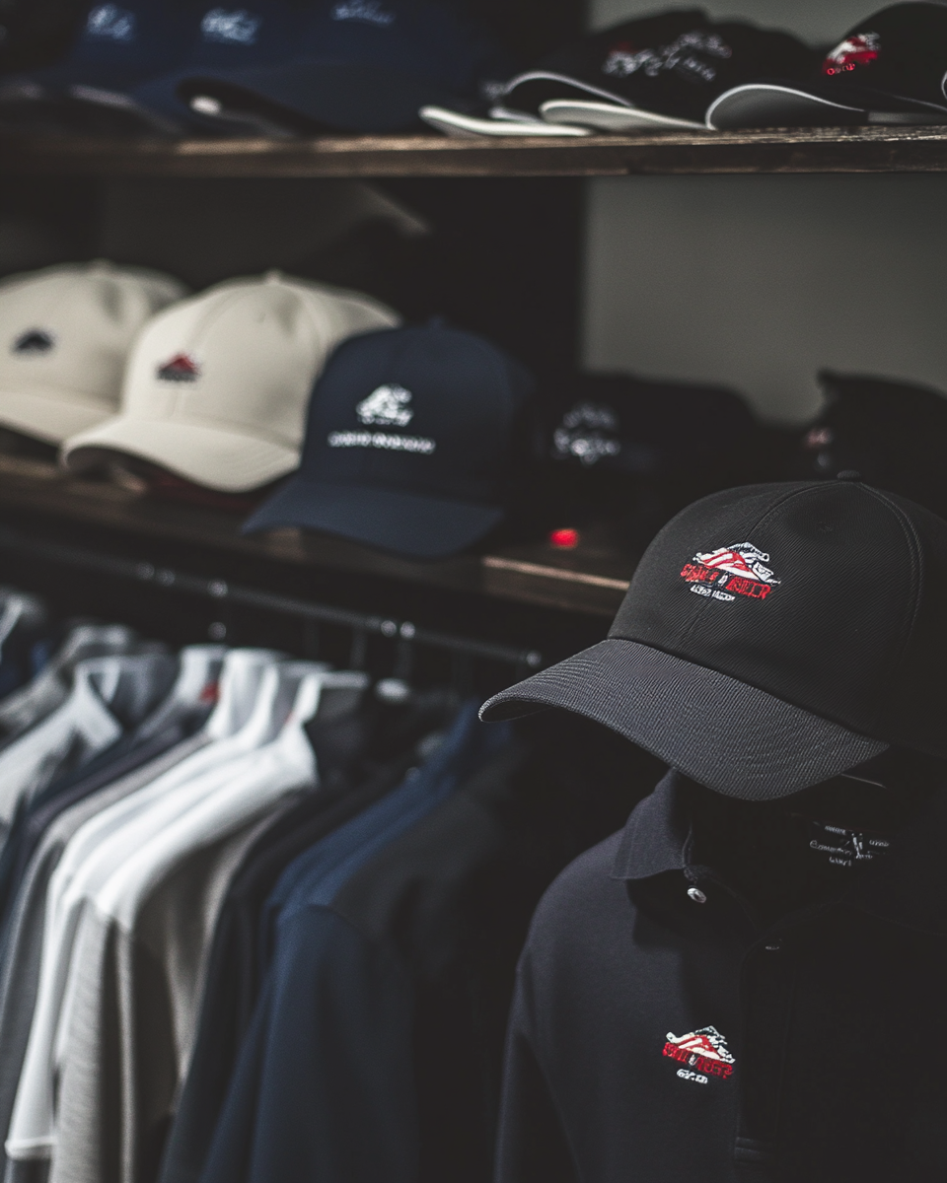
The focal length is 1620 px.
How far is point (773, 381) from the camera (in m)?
1.145
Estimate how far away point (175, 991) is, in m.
0.977
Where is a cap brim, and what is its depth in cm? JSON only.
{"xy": [693, 720], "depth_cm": 75.3}
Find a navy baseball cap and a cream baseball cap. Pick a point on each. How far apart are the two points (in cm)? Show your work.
Navy baseball cap: pixel (407, 444), depth: about 103.3 cm
Cream baseball cap: pixel (229, 381), depth: about 112.9 cm
Gap in the image plane: about 13.8 cm
Depth gap = 112.9 - 103.3 = 9.6 cm
Straight-line distance = sqrt(gap in the image plane^2 + depth gap^2) = sqrt(13.8^2 + 9.6^2) = 16.8 cm
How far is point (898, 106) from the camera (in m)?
0.829
